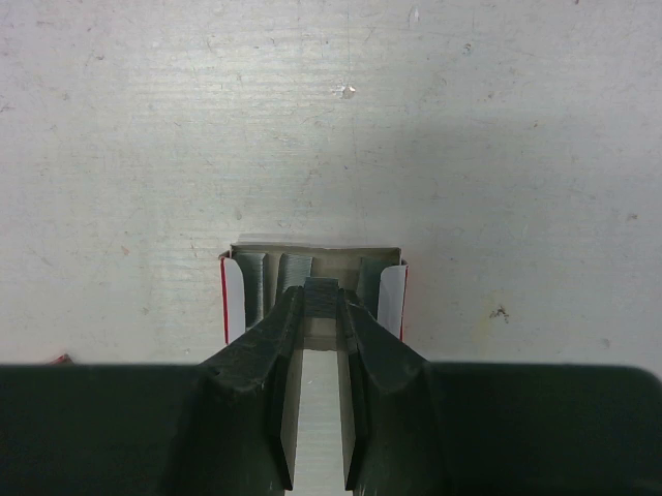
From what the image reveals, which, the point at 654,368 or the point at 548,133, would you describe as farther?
the point at 654,368

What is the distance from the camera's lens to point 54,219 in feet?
0.535

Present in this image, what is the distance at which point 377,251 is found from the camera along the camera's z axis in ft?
0.522

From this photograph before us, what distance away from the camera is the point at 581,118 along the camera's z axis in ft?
0.469

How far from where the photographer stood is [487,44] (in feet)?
0.453

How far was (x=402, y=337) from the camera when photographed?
0.169 metres

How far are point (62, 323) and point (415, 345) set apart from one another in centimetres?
15.3

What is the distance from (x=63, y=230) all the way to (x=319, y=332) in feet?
0.367

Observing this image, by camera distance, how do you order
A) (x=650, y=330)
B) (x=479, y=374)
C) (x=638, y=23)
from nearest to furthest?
(x=479, y=374), (x=638, y=23), (x=650, y=330)

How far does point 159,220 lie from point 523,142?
141mm

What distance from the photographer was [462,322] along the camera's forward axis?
16.6 cm

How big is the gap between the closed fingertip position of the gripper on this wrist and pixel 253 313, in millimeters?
28

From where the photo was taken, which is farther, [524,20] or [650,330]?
[650,330]

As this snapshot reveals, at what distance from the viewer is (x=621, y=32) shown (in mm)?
135

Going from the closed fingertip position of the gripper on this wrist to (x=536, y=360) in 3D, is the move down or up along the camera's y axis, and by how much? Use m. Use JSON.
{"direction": "down", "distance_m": 0.029}

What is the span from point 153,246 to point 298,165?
2.66 inches

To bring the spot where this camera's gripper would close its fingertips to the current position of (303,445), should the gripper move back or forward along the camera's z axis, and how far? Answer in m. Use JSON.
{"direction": "forward", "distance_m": 0.037}

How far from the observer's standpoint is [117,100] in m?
0.149

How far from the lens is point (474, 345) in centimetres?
16.8

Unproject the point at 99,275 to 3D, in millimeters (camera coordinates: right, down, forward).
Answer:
(-96, 12, 169)

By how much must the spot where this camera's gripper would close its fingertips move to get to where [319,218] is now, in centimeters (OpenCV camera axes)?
(-0.1, -3.0, 0.8)

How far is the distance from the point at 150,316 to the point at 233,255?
49 millimetres

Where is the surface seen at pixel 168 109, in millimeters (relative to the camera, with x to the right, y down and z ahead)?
(-59, -51, 149)

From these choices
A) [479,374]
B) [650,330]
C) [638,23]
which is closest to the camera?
[479,374]

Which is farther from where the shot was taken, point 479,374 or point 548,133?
point 548,133

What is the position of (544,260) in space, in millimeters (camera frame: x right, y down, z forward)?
(84, 6, 157)

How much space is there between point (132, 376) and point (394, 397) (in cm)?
2.6
